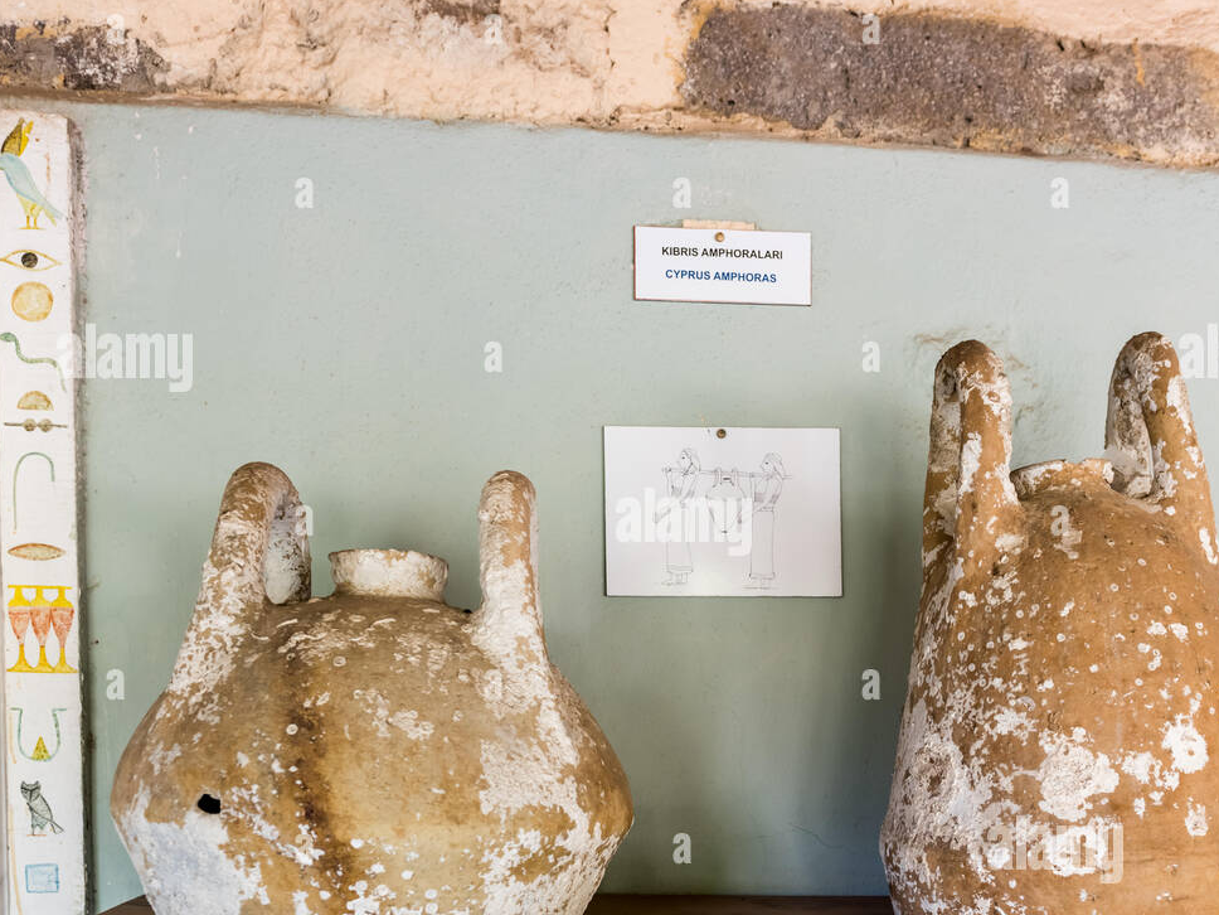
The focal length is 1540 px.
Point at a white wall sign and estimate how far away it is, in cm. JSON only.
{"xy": [722, 512], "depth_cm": 168.8}
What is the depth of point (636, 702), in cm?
168.1
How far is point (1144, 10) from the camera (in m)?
1.737
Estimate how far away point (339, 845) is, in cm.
123.7
